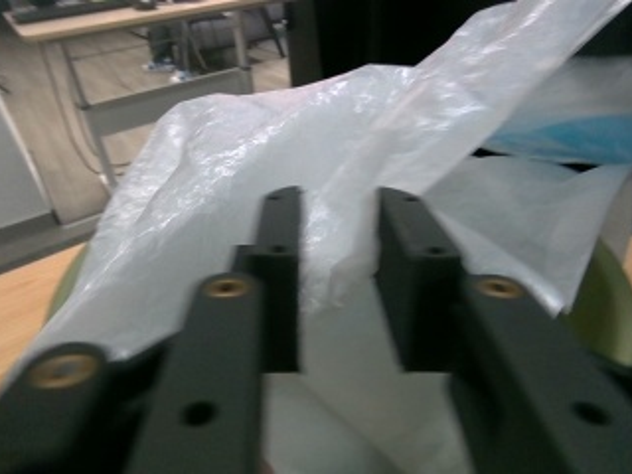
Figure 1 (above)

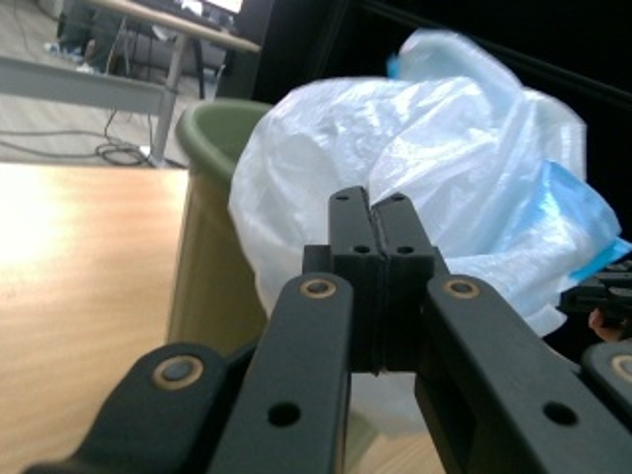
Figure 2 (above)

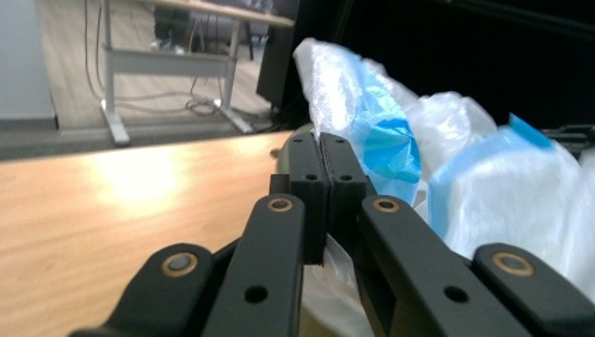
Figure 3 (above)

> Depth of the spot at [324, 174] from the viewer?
9 centimeters
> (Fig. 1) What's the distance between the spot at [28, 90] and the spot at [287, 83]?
201 centimeters
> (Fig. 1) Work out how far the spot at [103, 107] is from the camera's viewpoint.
172 centimeters
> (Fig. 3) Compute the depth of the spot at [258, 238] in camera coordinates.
6 centimeters
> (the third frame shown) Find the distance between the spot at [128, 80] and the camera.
225 centimeters
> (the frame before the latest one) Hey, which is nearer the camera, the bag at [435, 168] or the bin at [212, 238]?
The bag
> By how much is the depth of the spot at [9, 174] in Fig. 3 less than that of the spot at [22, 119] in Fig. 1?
235 centimeters
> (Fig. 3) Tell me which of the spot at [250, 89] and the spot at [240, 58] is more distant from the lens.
The spot at [240, 58]
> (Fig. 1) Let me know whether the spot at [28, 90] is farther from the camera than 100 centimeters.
Yes
